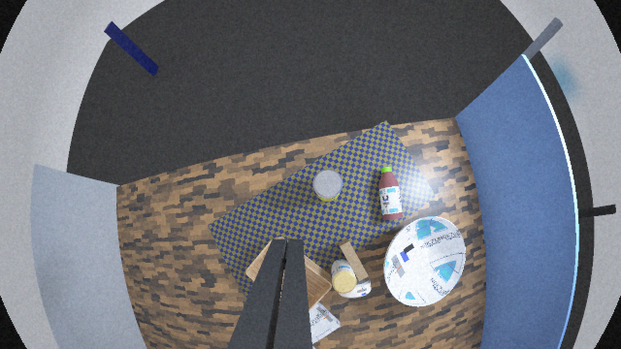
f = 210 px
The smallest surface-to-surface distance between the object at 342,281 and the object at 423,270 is 7.0 cm.
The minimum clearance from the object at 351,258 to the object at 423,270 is 3.9 cm.
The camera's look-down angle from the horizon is 78 degrees.
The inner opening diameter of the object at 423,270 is 22.9 cm.
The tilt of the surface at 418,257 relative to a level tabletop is 0 degrees.
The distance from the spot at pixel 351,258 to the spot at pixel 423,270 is 24.2 cm.
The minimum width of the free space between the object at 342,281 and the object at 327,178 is 16.1 cm.
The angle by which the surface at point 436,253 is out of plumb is 48 degrees.
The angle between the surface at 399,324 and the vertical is 90 degrees.
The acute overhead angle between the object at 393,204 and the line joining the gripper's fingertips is 86 degrees.
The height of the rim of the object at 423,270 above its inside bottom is 9.8 cm.
